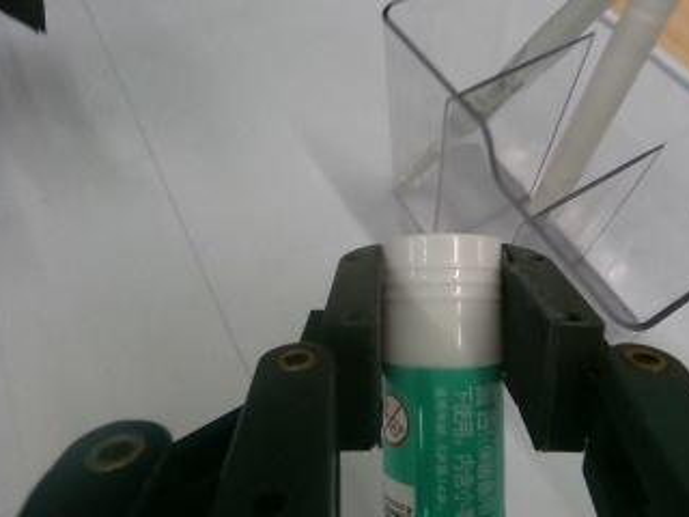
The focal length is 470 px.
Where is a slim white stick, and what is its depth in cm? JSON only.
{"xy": [634, 39], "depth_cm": 13.2}
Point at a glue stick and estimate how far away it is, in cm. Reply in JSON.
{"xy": [442, 446], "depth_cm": 7.1}
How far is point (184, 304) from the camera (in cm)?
21.6
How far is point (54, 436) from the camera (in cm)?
19.1
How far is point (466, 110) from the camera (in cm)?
13.4
